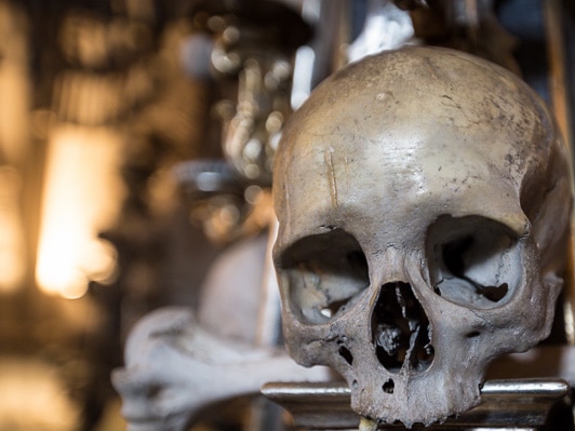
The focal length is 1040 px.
Operator: So how far away from us is the human skull at (419, 229) in this picture in cm? Answer in a sentence.
Robot: From the viewpoint of this photo, the human skull at (419, 229) is 50.3 cm away.
Operator: How much distance separates the camera from the point at (450, 119) in cm? Answer in a sentence.
Robot: The point at (450, 119) has a depth from the camera of 50.7 cm.
Operator: what is distance between the point at (360, 97) and the human skull at (419, 229)
Use cm. Answer in a sentence.
Robot: The segment joining the point at (360, 97) and the human skull at (419, 229) has a length of 7.3 cm.
Operator: Estimate the real-world distance between the point at (349, 144) and the point at (305, 146). Use cm. Answer in a sentence.
Robot: The segment joining the point at (349, 144) and the point at (305, 146) has a length of 2.7 cm.
Operator: From this vantage point, how far off is the point at (305, 146) in cm? Answer in a sentence.
Robot: The point at (305, 146) has a depth from the camera of 51.8 cm.
Operator: Range to the point at (360, 97) in cm? Answer in a sentence.
Robot: The point at (360, 97) has a depth from the camera of 51.4 cm.
Operator: How far back from the lens is the point at (349, 144) in cm? Use a full sentence.
Robot: The camera's distance to the point at (349, 144) comes out to 50.4 cm.
